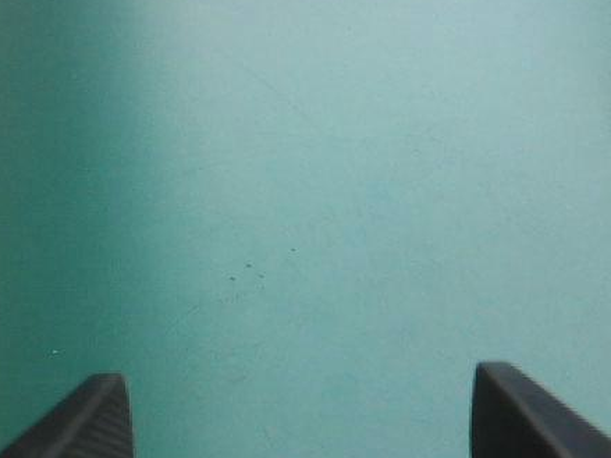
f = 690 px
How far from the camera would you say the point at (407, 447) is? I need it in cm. 32.0 cm
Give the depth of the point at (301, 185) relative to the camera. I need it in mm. 424 mm
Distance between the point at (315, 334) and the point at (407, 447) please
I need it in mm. 71 mm
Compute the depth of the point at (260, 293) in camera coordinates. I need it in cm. 36.6 cm
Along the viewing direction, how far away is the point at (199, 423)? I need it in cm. 31.3 cm
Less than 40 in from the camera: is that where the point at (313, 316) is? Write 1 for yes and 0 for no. 1
